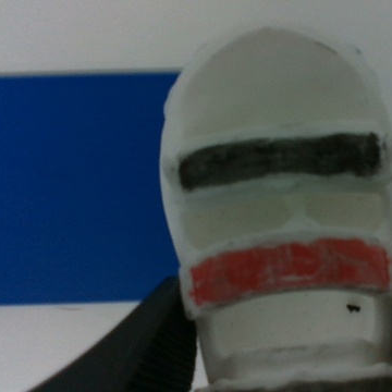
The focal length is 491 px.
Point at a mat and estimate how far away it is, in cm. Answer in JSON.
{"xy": [43, 186], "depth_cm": 19.5}
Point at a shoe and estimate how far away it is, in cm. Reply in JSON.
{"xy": [282, 207], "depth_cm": 9.7}
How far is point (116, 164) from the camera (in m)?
0.20
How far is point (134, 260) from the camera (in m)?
0.20
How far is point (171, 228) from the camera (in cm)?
10.3
